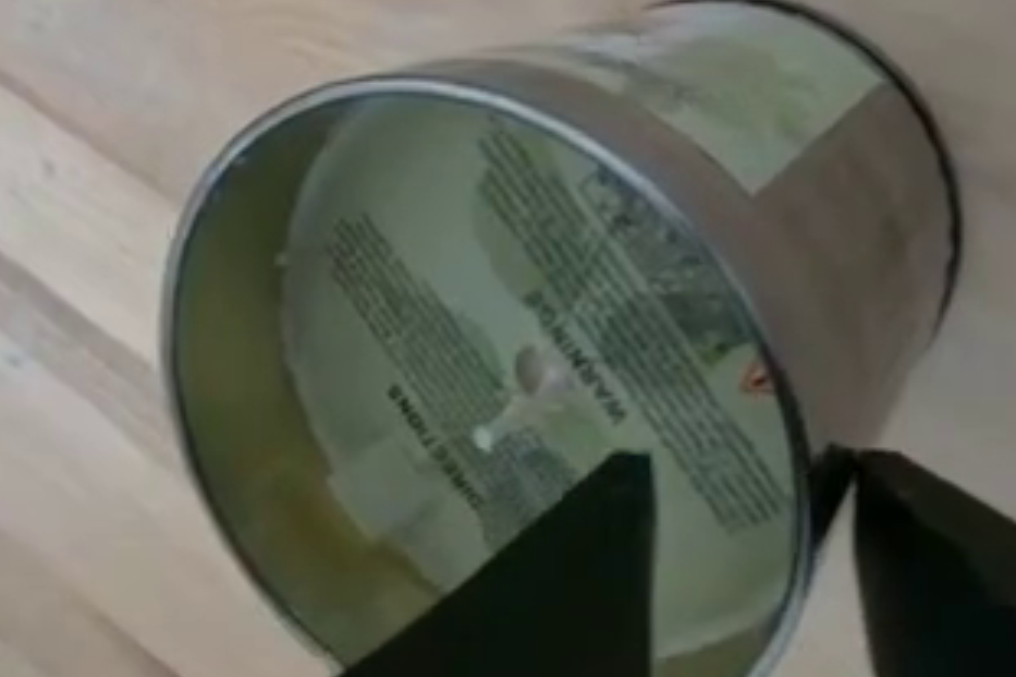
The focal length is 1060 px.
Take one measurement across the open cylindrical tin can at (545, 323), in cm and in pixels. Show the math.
Real size ~ 7.0 cm
Edges: (214, 163), (847, 469)
Size in pixels = sqrt((847 - 214)**2 + (469 - 163)**2) = 703 px
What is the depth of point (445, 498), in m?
0.133
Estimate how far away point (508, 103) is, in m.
0.095
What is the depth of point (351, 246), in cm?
12.4
